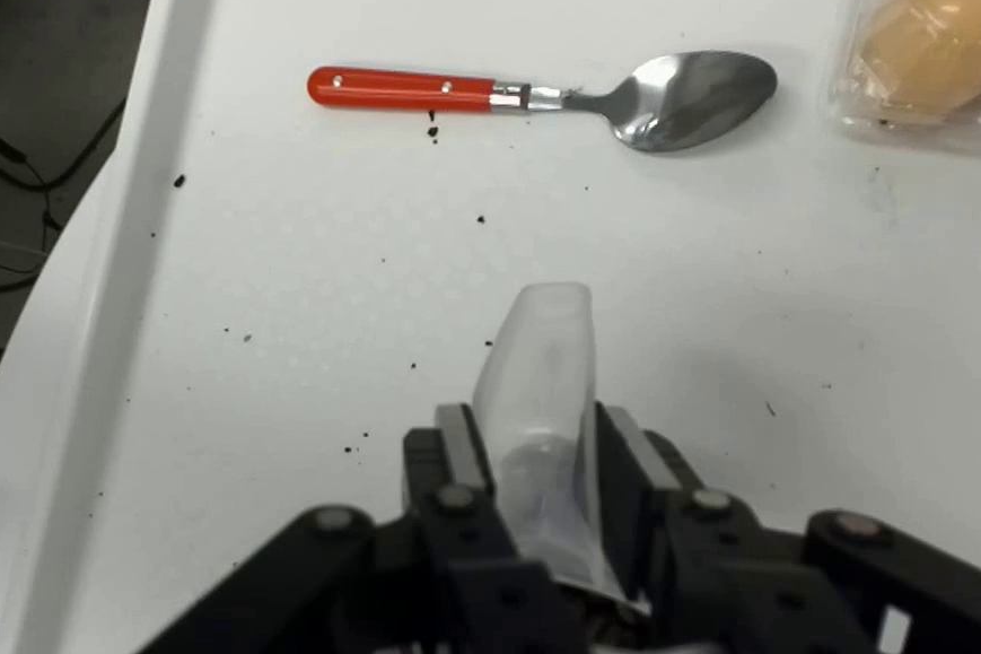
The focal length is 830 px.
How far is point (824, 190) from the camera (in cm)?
31.3
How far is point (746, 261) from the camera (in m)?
0.319
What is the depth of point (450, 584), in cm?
10.2
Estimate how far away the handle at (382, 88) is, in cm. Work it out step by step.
Actual span ≈ 8.3 cm
Opposite edges: (307, 85), (492, 94)
Apparent span = √((492 − 307)² + (94 − 85)²) = 185 px
Distance from the camera = focal length × actual span ÷ apparent span = 830 × 8.3 ÷ 185 = 37.2 cm
